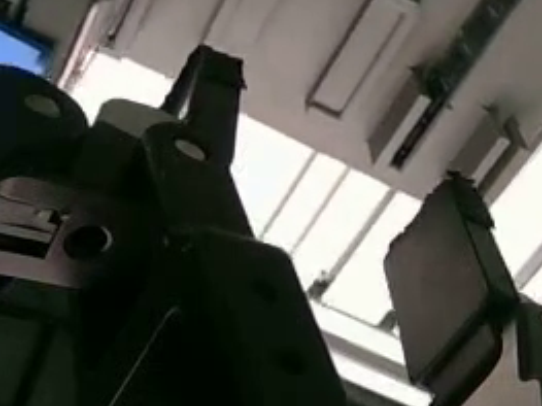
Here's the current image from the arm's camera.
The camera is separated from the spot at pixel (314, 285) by 38.6 cm.
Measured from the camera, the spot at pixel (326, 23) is 31.1 cm away.
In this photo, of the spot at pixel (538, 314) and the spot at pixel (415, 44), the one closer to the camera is the spot at pixel (538, 314).
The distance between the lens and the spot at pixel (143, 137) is 11.4 cm.
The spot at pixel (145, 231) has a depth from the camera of 10.3 cm.
